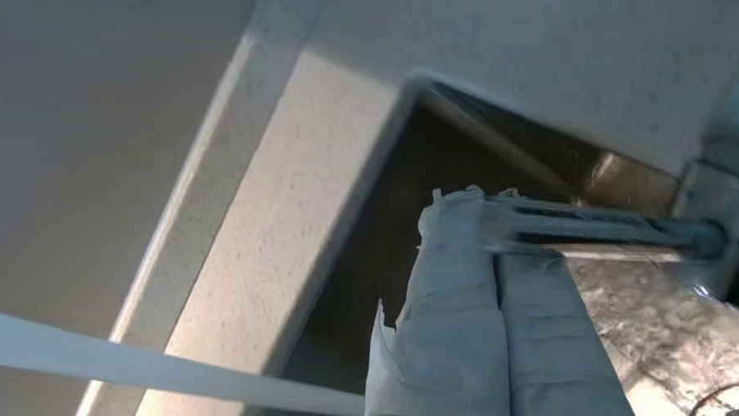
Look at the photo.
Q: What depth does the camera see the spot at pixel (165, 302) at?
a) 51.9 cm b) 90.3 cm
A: a)
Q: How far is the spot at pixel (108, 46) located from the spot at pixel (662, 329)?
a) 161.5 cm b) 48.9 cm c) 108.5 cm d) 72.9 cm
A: b)
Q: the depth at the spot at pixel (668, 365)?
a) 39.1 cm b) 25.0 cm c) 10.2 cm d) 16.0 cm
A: a)
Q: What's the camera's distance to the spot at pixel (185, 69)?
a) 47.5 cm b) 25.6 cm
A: a)
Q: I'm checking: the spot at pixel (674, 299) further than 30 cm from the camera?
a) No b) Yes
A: b)
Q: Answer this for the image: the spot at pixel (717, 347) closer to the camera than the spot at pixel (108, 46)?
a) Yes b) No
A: a)
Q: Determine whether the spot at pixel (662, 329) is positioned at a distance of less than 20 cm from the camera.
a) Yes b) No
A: b)
